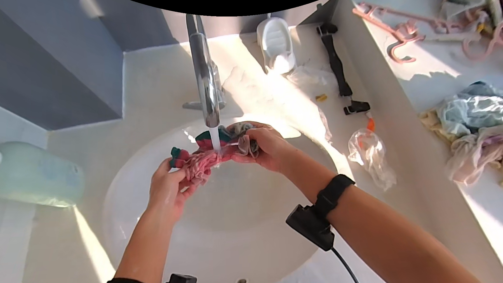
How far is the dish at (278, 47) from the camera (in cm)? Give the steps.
Edge pixels: (267, 13), (282, 74)
Actual span ≈ 16.0 cm
Span in the image = sqrt((282 - 267)^2 + (74 - 13)^2) = 63 px
Focal length ≈ 220 px
Depth = focal length * actual span / span in the image = 220 * 16.0 / 63 = 55.9 cm
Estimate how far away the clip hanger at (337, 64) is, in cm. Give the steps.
Edge pixels: (322, 24), (358, 112)
Actual span ≈ 24.9 cm
Span in the image = sqrt((358 - 322)^2 + (112 - 24)^2) = 95 px
Depth = focal length * actual span / span in the image = 220 * 24.9 / 95 = 57.7 cm
